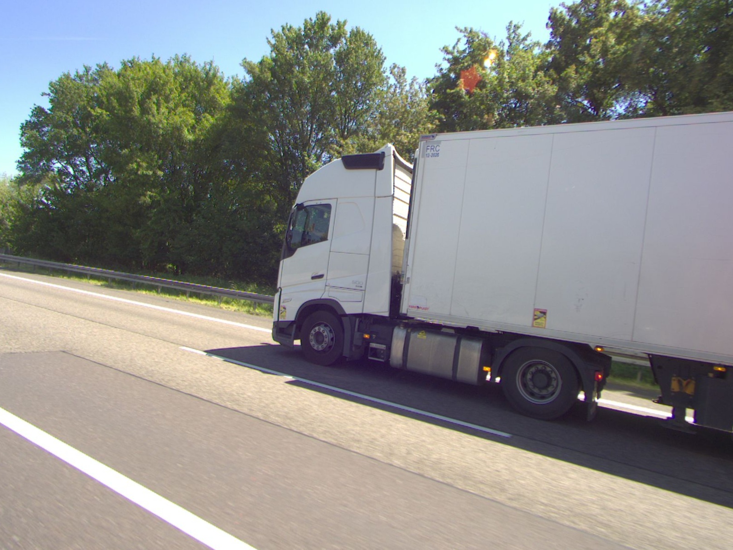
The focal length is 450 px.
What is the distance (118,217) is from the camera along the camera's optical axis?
27484mm

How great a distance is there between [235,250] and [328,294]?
17236mm

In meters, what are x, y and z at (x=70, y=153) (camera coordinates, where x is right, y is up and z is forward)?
(-20.20, 7.90, 30.41)

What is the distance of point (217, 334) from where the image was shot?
10704 millimetres

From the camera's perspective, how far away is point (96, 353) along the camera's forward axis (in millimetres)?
6970

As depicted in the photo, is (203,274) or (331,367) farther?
(203,274)

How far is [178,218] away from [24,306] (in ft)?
52.6

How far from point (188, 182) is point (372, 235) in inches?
1052

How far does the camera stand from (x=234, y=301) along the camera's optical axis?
67.8 ft

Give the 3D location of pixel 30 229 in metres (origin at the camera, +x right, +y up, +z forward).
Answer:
(-27.63, 3.59, 36.49)

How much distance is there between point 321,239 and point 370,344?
1990mm

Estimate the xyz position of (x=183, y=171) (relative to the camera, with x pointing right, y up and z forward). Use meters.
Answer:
(-11.44, 6.19, 27.93)

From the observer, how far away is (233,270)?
24.7m

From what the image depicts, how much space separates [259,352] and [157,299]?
11134 mm

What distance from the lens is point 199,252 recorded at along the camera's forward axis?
2764 cm

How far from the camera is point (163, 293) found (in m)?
21.9

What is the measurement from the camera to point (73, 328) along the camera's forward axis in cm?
903

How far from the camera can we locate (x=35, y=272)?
25568mm

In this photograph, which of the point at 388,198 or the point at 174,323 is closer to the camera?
the point at 388,198

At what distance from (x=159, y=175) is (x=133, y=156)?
1867 millimetres

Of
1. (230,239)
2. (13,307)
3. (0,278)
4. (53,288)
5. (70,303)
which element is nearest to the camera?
(13,307)

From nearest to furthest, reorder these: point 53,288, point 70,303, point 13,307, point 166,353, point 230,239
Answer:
point 166,353 → point 13,307 → point 70,303 → point 53,288 → point 230,239

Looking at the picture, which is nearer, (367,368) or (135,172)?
(367,368)
